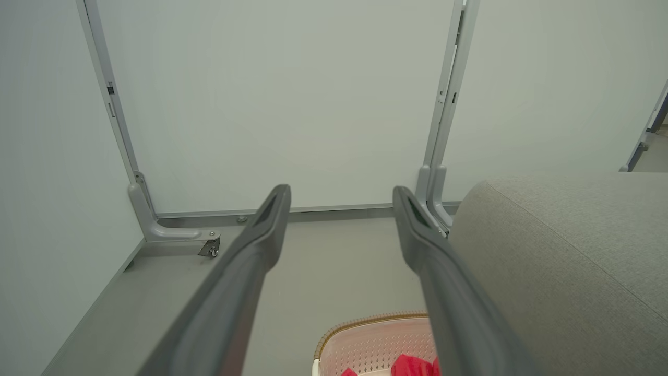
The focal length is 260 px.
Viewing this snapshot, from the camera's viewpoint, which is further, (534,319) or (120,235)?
(120,235)

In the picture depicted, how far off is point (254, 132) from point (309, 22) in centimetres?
35.1

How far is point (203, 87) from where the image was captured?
2.353 feet

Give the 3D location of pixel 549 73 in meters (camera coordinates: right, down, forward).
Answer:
(0.743, -0.366, 0.844)

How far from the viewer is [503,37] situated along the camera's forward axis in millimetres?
776

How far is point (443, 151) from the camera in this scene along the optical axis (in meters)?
0.92

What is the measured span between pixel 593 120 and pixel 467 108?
1.852 ft

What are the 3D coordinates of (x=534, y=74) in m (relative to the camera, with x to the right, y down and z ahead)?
(0.684, -0.358, 0.839)

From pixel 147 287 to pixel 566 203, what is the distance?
102.8 centimetres

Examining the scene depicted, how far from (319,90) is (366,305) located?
62.5cm

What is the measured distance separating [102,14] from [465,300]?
920 mm

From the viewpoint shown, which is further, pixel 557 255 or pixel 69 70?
pixel 69 70

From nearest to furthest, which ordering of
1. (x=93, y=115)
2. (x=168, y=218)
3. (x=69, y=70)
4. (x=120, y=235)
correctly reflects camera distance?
(x=69, y=70)
(x=93, y=115)
(x=120, y=235)
(x=168, y=218)

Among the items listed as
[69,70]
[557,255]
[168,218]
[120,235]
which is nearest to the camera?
[557,255]

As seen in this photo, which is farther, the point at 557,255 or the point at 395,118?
the point at 395,118

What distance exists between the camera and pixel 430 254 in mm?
74

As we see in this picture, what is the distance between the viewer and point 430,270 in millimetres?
72

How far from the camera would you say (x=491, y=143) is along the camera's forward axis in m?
0.94

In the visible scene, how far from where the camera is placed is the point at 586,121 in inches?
37.36

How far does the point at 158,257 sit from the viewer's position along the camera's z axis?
0.79 meters

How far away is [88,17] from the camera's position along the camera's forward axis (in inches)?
22.75

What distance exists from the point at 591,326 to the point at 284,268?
678 millimetres

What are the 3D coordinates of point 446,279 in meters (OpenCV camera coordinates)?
(0.030, 0.026, 0.067)
